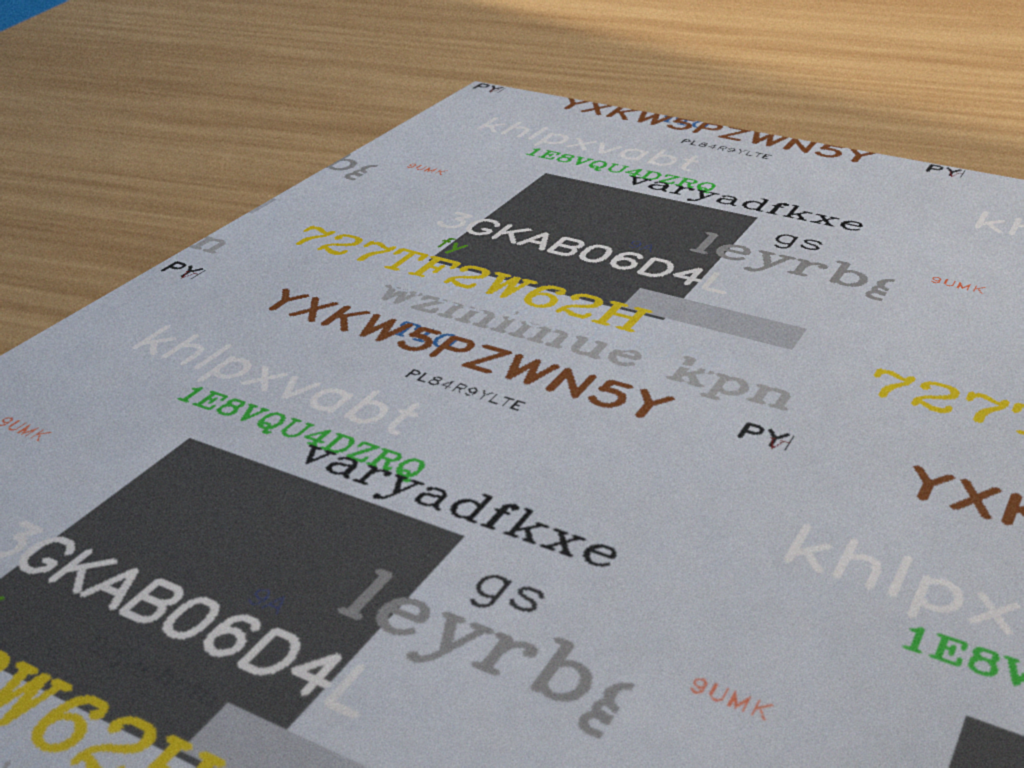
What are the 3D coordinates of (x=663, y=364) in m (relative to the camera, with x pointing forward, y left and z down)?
(0.237, -0.029, -0.004)

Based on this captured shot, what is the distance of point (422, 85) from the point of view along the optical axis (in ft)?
1.222

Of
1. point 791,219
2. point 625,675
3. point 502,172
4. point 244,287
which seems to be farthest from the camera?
point 502,172

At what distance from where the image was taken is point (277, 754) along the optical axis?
6.26 inches

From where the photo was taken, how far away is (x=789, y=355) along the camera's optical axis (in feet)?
0.787

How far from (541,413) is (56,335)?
0.100 m

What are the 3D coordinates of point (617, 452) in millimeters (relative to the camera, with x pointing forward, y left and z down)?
(214, -18, 12)

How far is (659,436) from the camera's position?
0.217 meters

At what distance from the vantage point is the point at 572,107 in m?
0.355

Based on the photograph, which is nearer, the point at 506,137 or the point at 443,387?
the point at 443,387

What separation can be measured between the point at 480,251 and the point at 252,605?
118 mm

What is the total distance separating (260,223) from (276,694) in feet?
0.491

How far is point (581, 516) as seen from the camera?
0.199 metres

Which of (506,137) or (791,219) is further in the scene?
(506,137)

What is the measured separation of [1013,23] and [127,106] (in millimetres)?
287

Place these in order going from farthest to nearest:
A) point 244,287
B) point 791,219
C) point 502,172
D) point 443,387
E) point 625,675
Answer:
point 502,172, point 791,219, point 244,287, point 443,387, point 625,675

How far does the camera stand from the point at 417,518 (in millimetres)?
199

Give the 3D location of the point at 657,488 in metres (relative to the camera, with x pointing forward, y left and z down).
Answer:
(0.205, -0.024, 0.017)

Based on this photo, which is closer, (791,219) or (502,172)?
(791,219)

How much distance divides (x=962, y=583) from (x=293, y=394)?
0.119m

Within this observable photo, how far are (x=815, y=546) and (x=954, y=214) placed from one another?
0.132 m

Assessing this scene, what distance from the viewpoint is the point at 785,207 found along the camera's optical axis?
29.7 cm

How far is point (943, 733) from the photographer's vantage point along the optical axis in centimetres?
16.1
